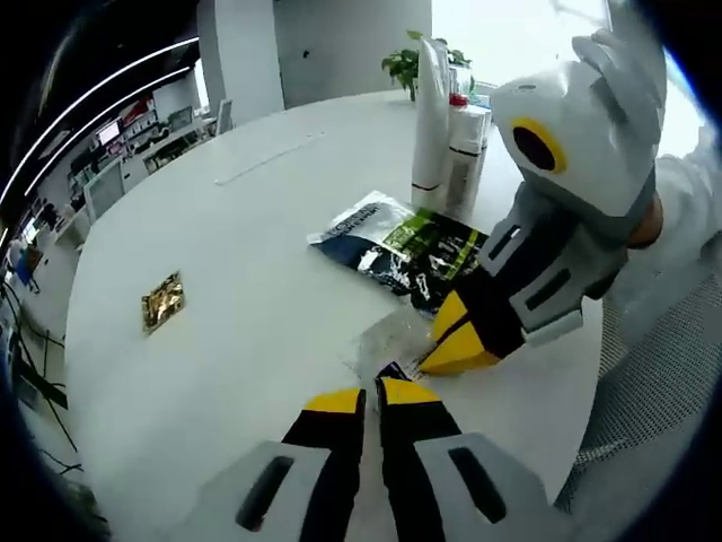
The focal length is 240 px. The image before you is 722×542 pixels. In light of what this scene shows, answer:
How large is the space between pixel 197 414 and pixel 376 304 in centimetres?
16.6

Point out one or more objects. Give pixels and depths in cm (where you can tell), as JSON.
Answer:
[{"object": "white table", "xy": [226, 260], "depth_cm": 22.3}, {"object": "clear sachet", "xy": [389, 344]}]

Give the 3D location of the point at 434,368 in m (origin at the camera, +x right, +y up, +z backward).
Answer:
(0.041, -0.058, -0.129)

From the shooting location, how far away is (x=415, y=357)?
0.144 meters

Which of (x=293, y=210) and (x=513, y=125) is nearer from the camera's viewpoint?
(x=513, y=125)

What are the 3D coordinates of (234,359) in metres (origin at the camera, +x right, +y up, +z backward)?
(-0.099, -0.067, -0.152)

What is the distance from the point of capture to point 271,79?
1.947 m

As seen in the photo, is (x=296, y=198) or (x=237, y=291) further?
(x=296, y=198)

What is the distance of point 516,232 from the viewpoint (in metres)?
0.119

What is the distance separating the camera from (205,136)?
7.544 feet

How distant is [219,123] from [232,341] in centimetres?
179.2

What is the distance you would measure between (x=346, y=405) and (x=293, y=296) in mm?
123

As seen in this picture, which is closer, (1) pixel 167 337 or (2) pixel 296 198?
(1) pixel 167 337

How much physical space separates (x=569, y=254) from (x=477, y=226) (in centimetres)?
16.7

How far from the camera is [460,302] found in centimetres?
13.1

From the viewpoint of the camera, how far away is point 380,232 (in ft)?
0.756

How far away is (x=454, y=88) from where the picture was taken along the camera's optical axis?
0.184 meters

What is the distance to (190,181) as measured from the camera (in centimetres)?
40.7
